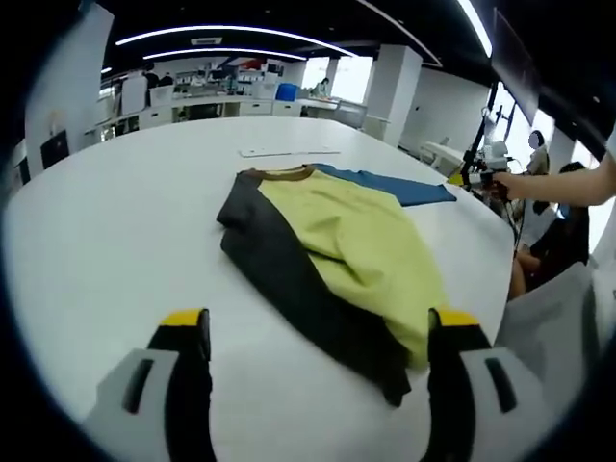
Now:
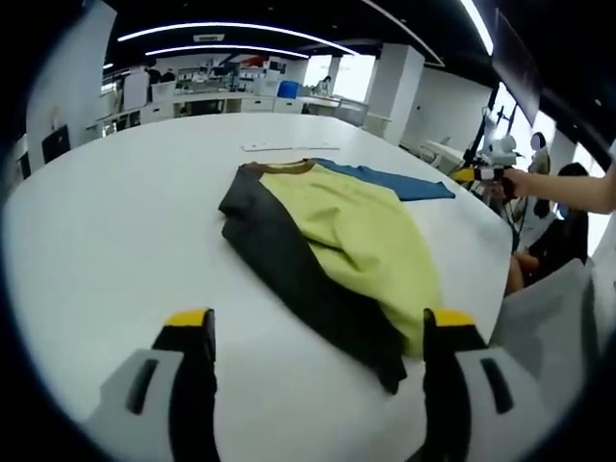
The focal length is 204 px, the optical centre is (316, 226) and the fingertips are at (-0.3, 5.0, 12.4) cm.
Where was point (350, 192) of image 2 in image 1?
[351, 198]
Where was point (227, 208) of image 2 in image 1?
[226, 218]
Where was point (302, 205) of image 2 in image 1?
[302, 214]
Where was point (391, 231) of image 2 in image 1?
[393, 240]
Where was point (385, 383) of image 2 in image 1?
[388, 397]
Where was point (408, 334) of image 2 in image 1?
[413, 348]
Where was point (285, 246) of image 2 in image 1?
[285, 259]
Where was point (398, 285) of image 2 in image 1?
[403, 297]
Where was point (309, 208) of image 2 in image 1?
[309, 217]
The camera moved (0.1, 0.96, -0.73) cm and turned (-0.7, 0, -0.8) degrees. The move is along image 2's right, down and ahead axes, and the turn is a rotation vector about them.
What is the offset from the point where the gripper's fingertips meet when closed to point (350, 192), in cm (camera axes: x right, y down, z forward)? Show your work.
Same point in image 1: (351, 198)
Lens distortion: small
With the camera's turn undone = (351, 198) rotated by (0.7, 0, 0.8) degrees = (351, 196)
Disparity in y = 196 - 192 = 4 px, too small to triangulate
Depth by eye ≈ 36.1 cm
Right of the camera ≈ 6.2 cm
Down from the camera ≈ -6.2 cm
Offset = (right, down, depth) - fingertips = (6.2, -6.2, 36.1) - (-0.3, 5.0, 12.4) = (6.5, -11.2, 23.7) cm
Between the fingers? no
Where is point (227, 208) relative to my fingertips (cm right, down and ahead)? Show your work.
Same point in image 1: (226, 218)
Lens distortion: small
With the camera's turn undone = (226, 218) rotated by (0.7, 0, 0.8) degrees = (226, 214)
Disparity in y = 214 - 208 = 6 px, too small to triangulate
Depth by eye ≈ 23.5 cm
Right of the camera ≈ -11.1 cm
Down from the camera ≈ -2.2 cm
Offset = (right, down, depth) - fingertips = (-11.1, -2.2, 23.5) - (-0.3, 5.0, 12.4) = (-10.8, -7.2, 11.1) cm
Between the fingers? no
